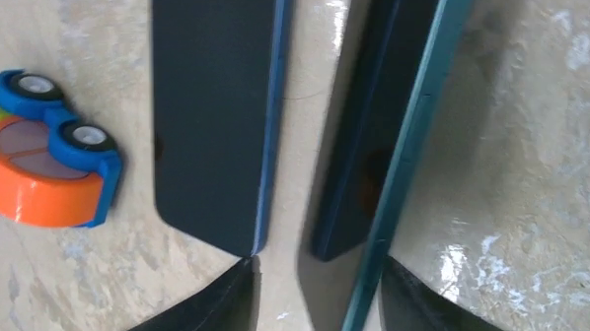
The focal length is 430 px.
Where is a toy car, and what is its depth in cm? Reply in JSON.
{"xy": [51, 170], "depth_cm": 21.5}
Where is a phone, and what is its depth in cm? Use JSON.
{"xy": [220, 10], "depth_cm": 17.6}
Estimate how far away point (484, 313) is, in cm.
17.3
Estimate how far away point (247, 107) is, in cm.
18.5
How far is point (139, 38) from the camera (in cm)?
21.1
